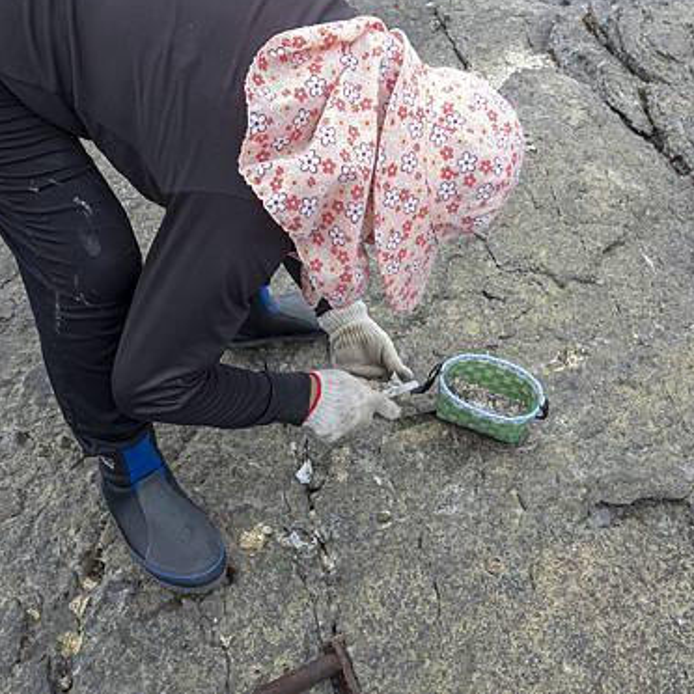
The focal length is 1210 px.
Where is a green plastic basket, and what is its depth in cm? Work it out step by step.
Pixel: (500, 387)
Opposite edges: (437, 377), (547, 415)
Apparent size = √((547 − 437)² + (415 − 377)²) = 116 px
Physical size ≈ 18.8 cm
Distance = focal length × physical size ÷ apparent size = 1210 × 18.8 ÷ 116 = 196.1 cm
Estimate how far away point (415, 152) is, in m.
1.377
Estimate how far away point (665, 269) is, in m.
2.252
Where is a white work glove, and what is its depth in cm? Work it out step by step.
Pixel: (346, 405)
Opposite edges: (308, 415), (396, 403)
Apparent size = √((396 − 308)² + (415 − 403)²) = 89 px
Physical size ≈ 13.2 cm
Distance = focal length × physical size ÷ apparent size = 1210 × 13.2 ÷ 89 = 179.5 cm
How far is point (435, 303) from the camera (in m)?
2.206
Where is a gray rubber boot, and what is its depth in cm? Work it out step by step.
Pixel: (168, 532)
Opposite edges: (105, 478), (217, 586)
Apparent size = √((217 − 105)² + (586 − 478)²) = 156 px
Physical size ≈ 23.1 cm
Distance = focal length × physical size ÷ apparent size = 1210 × 23.1 ÷ 156 = 179.2 cm
